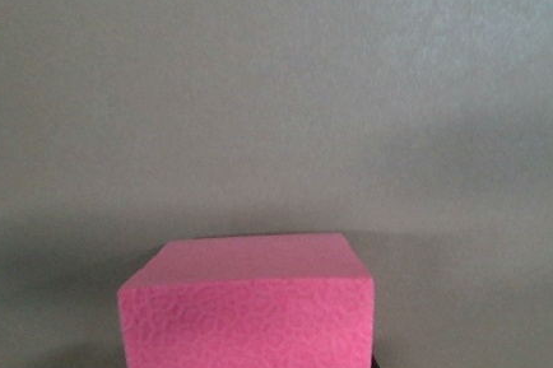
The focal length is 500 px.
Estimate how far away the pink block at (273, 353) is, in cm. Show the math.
Actual span ≈ 5.7 cm
Edges: (126, 353), (370, 353)
Span in the image = 370 − 126 = 244 px
Depth = focal length × actual span / span in the image = 500 × 5.7 / 244 = 11.7 cm
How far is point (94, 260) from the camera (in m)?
0.184
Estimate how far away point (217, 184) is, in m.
0.180
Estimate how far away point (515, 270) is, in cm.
18.1
